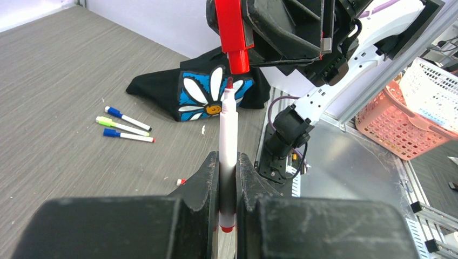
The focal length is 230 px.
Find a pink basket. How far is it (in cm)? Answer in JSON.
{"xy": [409, 135], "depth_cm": 78.0}
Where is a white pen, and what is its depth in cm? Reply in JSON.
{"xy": [228, 115], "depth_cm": 11.5}
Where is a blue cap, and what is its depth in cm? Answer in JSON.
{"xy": [110, 132], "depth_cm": 48.5}
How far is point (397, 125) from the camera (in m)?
0.78
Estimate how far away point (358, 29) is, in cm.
29.5
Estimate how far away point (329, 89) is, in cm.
48.5
